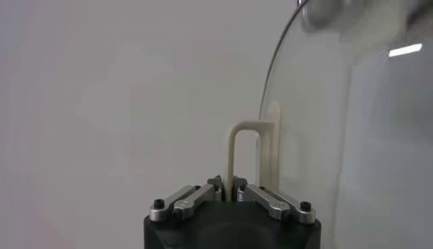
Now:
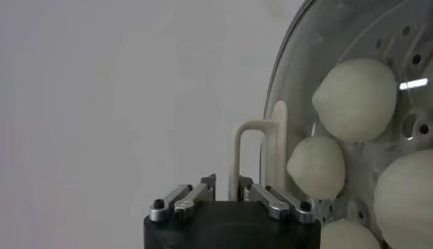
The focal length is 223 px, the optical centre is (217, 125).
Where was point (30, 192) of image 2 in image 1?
[87, 53]
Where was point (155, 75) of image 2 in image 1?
out of view
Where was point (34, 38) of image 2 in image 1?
out of view
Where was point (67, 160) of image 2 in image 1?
[117, 25]
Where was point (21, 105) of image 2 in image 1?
out of view
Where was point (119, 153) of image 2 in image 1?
[162, 19]
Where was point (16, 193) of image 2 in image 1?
[75, 54]
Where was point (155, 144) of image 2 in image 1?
[194, 12]
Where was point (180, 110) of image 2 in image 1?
out of view
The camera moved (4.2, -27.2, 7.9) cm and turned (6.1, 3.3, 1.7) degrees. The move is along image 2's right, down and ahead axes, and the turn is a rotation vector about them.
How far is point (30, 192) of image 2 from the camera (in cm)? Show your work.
Match in image 1: (87, 53)
Lens distortion: small
Corrected for the turn = (87, 53) rotated by (-6.1, -3.3, -1.7) degrees = (71, 80)
Shift in y = 80 - 192 = -112 px
Pixels from centre = 80 - 125 = -45 px
Depth = (focal length · move down - pixels from centre · move ahead) / shift = (223 · (-27.2) - (-45) · 7.9) / (-112) = (-6065.6 - (-355.5)) / (-112) = -5710.1 / (-112) = 51.0 cm
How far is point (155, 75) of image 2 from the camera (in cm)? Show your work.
Match in image 1: out of view, so can't triangulate
Estimated depth ≈ 52.5 cm
